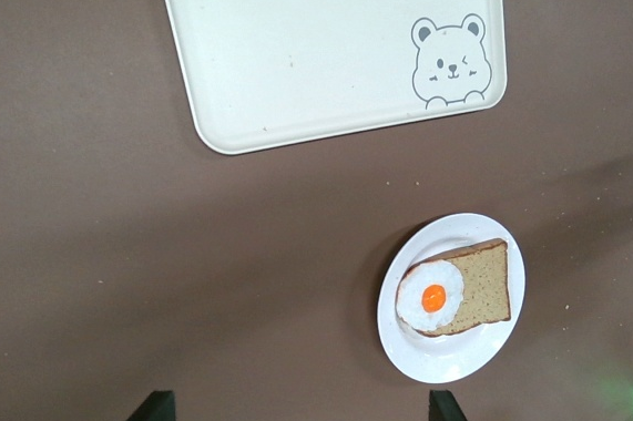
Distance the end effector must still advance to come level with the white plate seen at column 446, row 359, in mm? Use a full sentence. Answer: Looking down the gripper's axis, the fingertips are behind the white plate seen at column 446, row 359 by 390 millimeters.
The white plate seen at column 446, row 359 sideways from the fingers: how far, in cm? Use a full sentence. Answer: Centering the tool tip on the white plate seen at column 446, row 359 calls for a sideways translation of 16.1 centimeters right.
